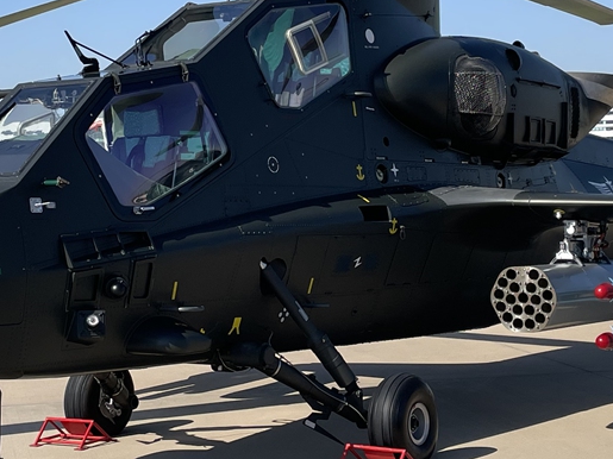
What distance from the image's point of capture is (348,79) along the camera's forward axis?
8.87 meters

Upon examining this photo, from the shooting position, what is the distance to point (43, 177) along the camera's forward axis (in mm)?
6826

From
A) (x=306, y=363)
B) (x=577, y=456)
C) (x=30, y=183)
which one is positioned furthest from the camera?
(x=306, y=363)

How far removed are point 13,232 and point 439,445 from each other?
3.95 meters

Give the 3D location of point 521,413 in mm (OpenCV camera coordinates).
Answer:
(1836, 1563, 10130)

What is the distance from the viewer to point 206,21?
8.56m

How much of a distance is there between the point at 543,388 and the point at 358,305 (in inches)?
128

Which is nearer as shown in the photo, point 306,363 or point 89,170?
point 89,170

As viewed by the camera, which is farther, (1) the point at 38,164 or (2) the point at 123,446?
(2) the point at 123,446

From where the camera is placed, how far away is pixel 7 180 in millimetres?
6832

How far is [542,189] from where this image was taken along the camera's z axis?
10.8 meters

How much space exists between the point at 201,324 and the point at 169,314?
0.33m

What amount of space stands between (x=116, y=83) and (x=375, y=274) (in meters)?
2.61

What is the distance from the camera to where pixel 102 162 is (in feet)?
23.6

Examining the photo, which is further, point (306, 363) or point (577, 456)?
point (306, 363)

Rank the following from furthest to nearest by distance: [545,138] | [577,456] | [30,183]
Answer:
1. [545,138]
2. [577,456]
3. [30,183]

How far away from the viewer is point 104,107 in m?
7.25

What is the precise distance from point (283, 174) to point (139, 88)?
128cm

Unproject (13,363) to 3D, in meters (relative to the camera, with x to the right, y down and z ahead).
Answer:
(-1.69, 0.77, 6.73)

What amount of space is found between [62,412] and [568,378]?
4.95 metres

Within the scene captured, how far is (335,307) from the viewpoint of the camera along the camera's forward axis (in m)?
8.63

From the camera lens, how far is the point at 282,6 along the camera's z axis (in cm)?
850

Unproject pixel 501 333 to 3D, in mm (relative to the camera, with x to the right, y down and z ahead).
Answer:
(2535, 1346, 15353)
